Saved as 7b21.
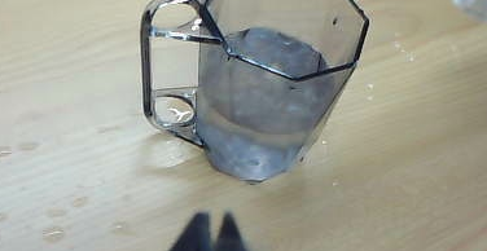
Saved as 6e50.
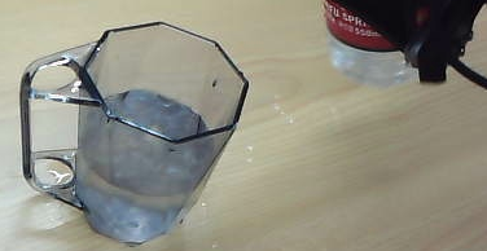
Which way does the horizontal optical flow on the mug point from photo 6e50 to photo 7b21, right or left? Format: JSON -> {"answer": "right"}
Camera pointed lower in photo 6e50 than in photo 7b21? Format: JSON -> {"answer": "no"}
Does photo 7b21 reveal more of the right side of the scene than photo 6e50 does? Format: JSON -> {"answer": "no"}
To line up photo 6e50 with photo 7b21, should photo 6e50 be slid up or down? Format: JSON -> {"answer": "up"}
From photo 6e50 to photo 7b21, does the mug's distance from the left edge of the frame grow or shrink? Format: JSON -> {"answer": "grow"}
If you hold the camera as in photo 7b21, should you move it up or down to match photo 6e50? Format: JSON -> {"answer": "up"}
